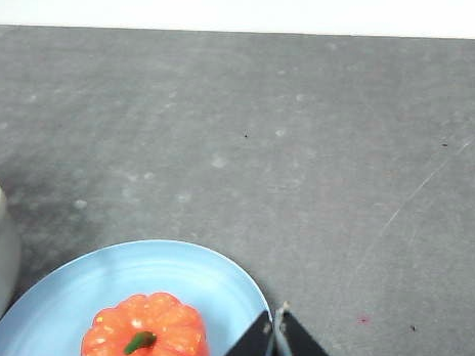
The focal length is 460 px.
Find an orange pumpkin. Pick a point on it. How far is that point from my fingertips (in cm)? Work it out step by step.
Where the fingertips would meet: at (275, 322), depth: about 13.4 cm
Orange pumpkin: at (142, 347), depth: about 27.4 cm
Ahead = object depth - fingertip depth = 27.4 - 13.4 = 14.0 cm
Right of the fingertips: about -7.8 cm
Down from the fingertips: about 4.1 cm
Distance = sqrt(ahead^2 + right^2 + down^2) = sqrt(14.0^2 + (-7.8)^2 + 4.1^2) = 16.5 cm
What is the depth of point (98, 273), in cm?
37.4
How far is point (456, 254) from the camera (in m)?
0.401
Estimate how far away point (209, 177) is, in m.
0.477
